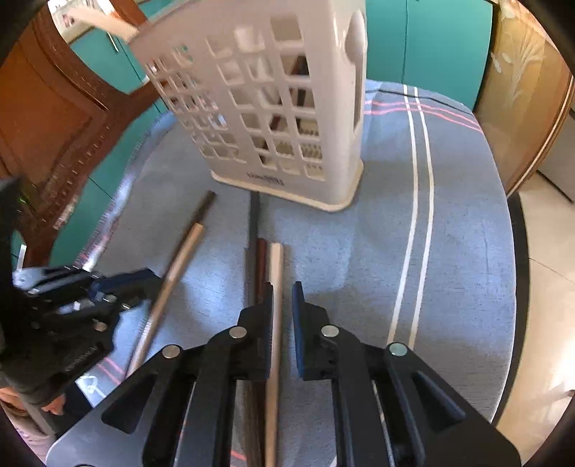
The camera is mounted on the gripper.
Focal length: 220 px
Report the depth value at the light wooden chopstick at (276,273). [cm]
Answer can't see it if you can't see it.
Its depth is about 14.4 cm.

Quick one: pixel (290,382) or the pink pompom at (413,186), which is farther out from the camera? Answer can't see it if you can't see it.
can't see it

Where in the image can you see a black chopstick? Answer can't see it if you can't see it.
(254,223)

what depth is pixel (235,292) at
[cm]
Estimated at 14.8 cm.

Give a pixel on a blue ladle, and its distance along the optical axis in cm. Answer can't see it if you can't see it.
can't see it

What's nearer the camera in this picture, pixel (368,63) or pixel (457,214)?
It's pixel (457,214).

